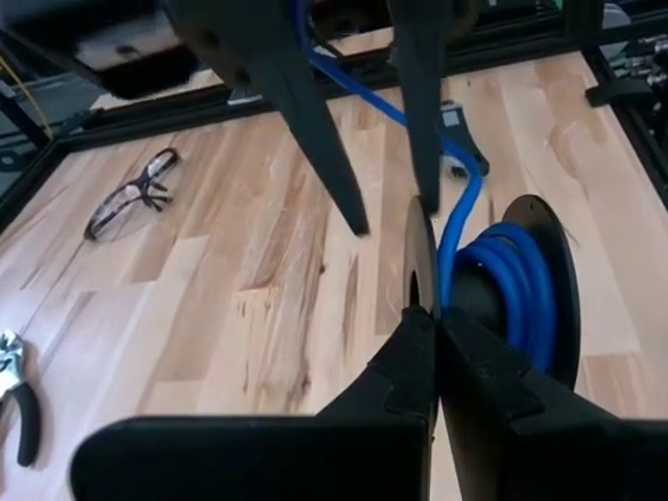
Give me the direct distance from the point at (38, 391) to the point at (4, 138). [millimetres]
2985 mm

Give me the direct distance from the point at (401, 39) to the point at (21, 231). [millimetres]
609 mm

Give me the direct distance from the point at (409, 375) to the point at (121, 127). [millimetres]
705 mm

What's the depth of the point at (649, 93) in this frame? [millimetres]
405 mm

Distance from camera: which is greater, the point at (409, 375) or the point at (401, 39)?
the point at (401, 39)

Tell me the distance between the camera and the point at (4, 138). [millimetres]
2781 mm

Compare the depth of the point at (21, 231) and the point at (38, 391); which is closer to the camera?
the point at (38, 391)

